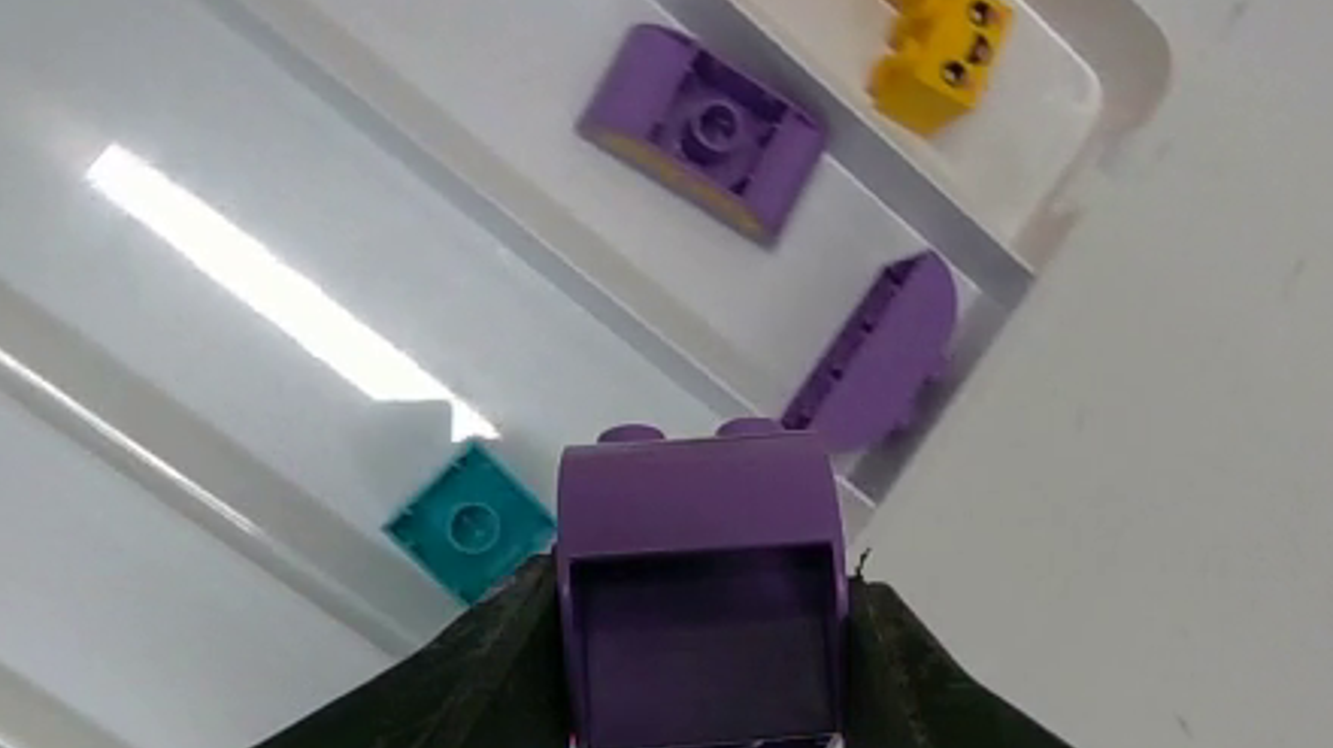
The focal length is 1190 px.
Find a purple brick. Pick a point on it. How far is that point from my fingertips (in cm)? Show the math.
Where the fingertips would meet: pixel (708, 598), depth ≈ 14.9 cm
Purple brick: pixel (680, 113), depth ≈ 31.4 cm
Ahead = object depth - fingertip depth = 31.4 - 14.9 = 16.5 cm
Right of the fingertips ≈ -1.4 cm
Down from the fingertips ≈ -10.9 cm
Distance = √(ahead² + right² + down²) = √(16.5² + (-1.4)² + (-10.9)²) = 19.8 cm
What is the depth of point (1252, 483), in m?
0.39
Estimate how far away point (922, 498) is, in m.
0.36
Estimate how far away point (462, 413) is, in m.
0.31
